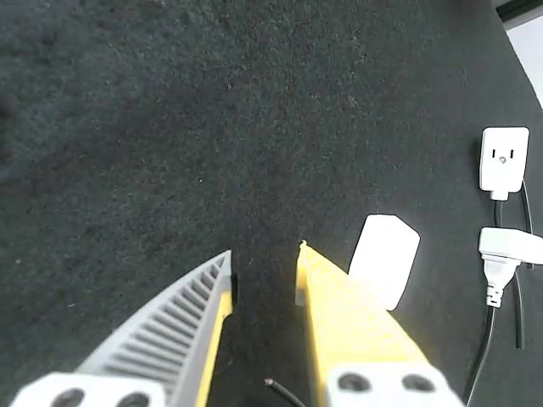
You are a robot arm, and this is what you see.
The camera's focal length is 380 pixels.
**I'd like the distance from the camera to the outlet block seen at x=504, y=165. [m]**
approximately 0.29 m

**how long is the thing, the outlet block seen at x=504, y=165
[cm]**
approximately 5 cm

